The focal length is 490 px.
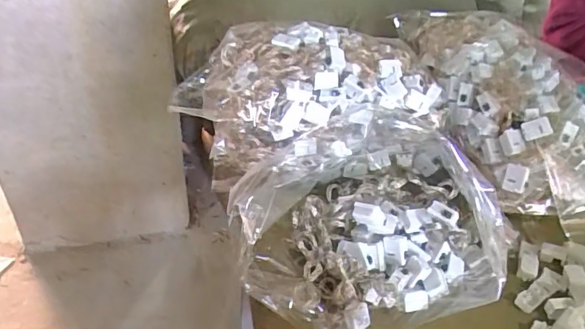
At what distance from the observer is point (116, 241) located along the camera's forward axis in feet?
4.276

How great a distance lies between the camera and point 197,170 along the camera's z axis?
1591 millimetres

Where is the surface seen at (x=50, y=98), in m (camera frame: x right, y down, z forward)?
(-0.492, -0.134, 0.991)

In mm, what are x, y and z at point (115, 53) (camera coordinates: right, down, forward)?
(-349, -218, 960)

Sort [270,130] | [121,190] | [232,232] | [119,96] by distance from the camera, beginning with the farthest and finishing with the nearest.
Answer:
[232,232], [121,190], [119,96], [270,130]

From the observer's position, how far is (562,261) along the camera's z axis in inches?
20.18

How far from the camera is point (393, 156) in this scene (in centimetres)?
54.8

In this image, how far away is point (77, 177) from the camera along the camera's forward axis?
3.753 feet

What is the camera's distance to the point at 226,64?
0.531 m

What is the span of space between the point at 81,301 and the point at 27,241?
21.2cm

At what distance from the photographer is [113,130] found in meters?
1.090

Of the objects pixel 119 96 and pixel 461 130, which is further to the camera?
pixel 119 96

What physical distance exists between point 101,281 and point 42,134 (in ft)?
1.366

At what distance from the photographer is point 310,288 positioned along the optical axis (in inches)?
16.73

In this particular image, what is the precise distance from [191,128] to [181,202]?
0.258 metres

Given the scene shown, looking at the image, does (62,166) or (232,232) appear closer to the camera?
(62,166)

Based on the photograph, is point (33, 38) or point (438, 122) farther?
point (33, 38)

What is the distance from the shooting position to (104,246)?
1.291 meters

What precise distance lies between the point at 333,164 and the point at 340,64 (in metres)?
0.115

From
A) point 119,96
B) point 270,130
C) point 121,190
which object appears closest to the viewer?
point 270,130

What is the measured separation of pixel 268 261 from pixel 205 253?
0.961 meters

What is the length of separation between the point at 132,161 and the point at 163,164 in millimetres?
77

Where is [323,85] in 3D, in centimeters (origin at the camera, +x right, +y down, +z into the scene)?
(3.1, -7.9, 48.6)
